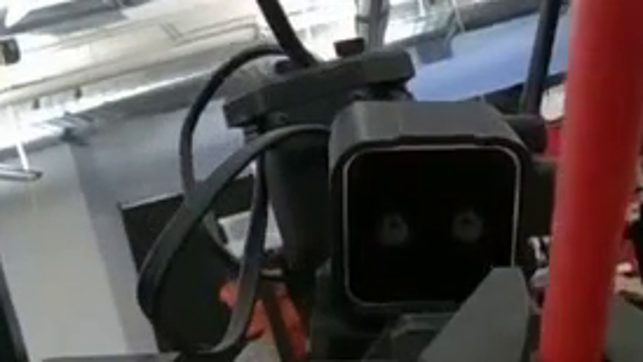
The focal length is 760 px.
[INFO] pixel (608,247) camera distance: 2.6 inches
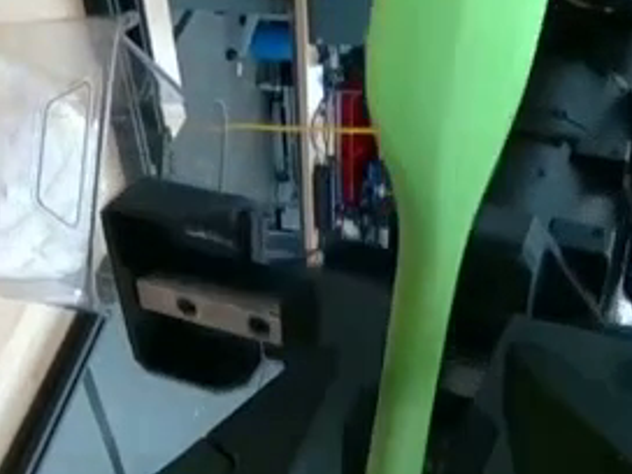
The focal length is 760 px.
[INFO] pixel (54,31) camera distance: 16.2 inches
